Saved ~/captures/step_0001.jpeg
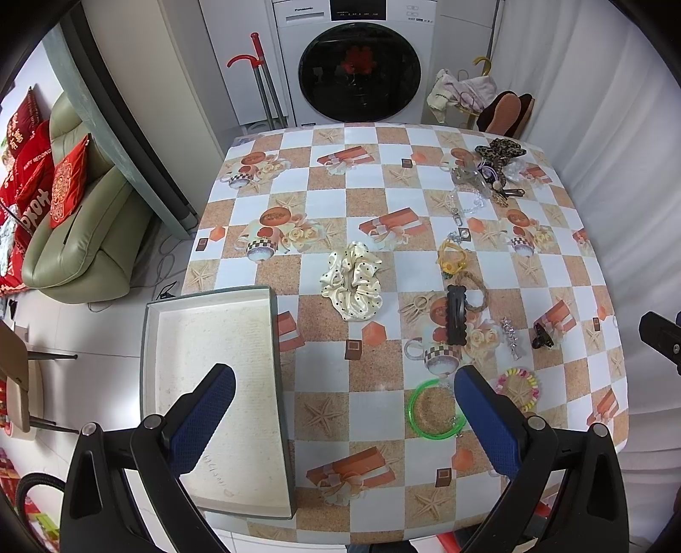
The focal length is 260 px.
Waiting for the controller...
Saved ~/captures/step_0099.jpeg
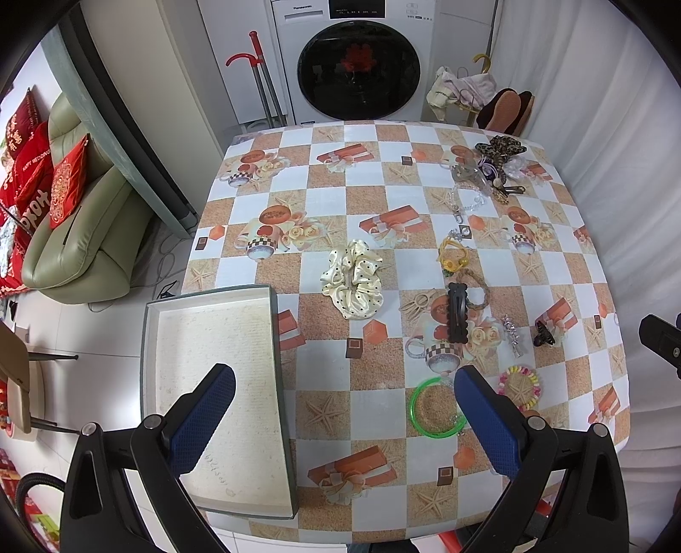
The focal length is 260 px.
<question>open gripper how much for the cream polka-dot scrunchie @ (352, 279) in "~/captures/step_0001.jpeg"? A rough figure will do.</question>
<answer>74mm</answer>
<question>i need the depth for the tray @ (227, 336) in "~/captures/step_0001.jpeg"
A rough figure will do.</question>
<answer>328mm</answer>
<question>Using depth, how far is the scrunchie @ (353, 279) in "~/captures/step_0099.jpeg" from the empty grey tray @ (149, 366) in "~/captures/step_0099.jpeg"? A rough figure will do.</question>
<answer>319mm</answer>
